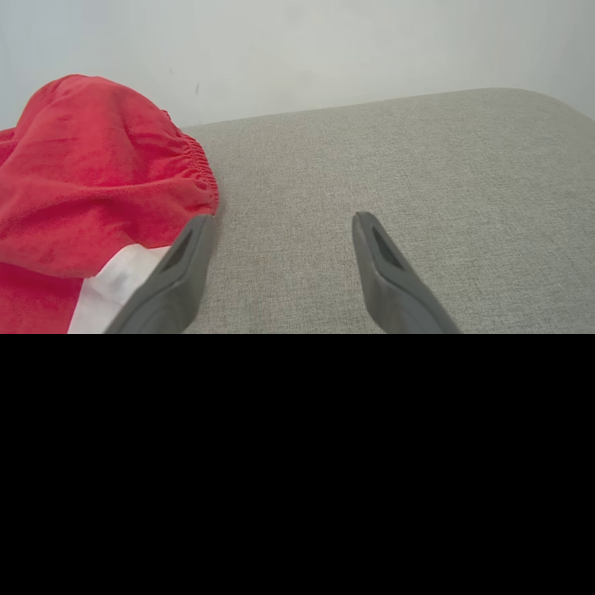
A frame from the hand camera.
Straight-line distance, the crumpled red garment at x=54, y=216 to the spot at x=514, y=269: 9.8 in.
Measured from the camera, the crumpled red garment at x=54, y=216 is 6.2 in away.
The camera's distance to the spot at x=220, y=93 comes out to 23.2 in.
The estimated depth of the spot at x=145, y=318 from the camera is 2.7 in.
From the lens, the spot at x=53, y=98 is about 8.4 in away.
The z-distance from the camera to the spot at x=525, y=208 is 9.5 in.
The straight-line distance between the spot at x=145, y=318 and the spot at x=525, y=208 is 10.2 in.
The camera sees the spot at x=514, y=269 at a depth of 7.8 in.
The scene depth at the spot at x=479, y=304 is 7.1 in.
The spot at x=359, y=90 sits 23.4 in from the camera.
